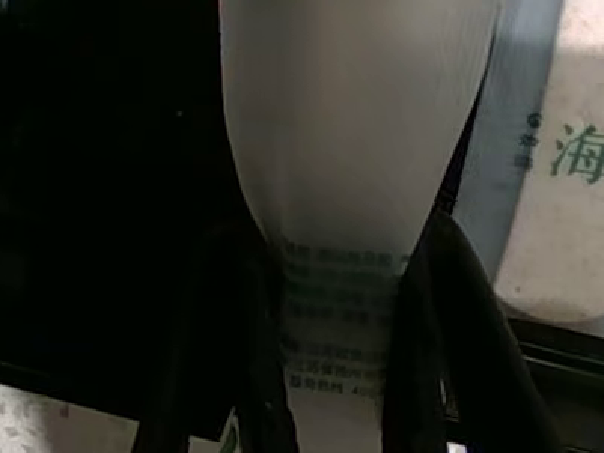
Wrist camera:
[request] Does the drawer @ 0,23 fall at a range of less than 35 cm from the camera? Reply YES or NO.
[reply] YES
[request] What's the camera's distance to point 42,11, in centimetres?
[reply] Approximately 15.7 cm
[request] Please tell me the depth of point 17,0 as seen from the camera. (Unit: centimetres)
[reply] Approximately 15.6 cm
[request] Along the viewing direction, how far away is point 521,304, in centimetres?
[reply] Approximately 16.3 cm
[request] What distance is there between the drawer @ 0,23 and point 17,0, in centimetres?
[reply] Approximately 0.4 cm
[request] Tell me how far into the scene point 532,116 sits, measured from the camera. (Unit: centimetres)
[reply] Approximately 15.2 cm
